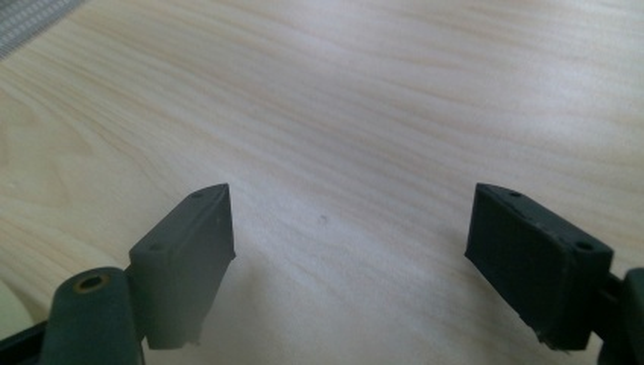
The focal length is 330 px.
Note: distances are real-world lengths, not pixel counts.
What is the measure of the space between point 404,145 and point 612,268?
0.079m

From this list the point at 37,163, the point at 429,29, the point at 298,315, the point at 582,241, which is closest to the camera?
the point at 582,241

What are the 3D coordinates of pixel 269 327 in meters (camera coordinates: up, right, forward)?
(-0.045, -0.016, 0.102)

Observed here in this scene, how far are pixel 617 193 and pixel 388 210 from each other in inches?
3.24

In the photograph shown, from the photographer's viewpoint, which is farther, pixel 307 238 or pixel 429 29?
pixel 429 29

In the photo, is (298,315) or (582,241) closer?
(582,241)

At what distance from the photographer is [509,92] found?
14.4 cm

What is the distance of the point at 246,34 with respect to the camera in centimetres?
17.6

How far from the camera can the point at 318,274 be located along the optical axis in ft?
0.359

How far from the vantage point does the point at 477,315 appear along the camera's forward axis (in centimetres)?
10.0

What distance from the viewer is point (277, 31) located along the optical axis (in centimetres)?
17.6

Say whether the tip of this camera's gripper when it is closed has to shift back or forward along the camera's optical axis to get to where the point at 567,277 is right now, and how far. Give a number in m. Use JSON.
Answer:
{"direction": "back", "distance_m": 0.051}

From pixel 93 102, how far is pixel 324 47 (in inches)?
4.53

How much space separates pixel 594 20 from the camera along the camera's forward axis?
0.165m

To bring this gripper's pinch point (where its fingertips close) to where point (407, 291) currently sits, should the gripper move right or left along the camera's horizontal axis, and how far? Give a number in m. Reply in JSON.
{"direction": "right", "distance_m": 0.019}

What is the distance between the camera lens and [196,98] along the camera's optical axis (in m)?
0.154

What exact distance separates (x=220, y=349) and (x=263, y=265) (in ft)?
0.091

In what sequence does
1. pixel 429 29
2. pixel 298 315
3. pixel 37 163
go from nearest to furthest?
pixel 298 315 → pixel 37 163 → pixel 429 29

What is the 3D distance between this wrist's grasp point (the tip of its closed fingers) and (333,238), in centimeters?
1.4

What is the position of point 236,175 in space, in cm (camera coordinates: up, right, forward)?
(0.2, -3.4, 13.1)

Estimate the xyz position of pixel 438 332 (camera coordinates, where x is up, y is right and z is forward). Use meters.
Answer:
(-0.045, 0.035, 0.099)

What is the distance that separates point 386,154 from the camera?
0.132m

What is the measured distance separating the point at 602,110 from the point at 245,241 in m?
0.154

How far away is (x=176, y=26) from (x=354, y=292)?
6.75 inches

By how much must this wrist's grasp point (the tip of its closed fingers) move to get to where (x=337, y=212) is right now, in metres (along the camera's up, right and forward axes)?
(-0.005, -0.003, 0.008)

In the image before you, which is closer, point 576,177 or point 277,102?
point 576,177

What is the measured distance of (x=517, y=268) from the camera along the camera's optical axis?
74 millimetres
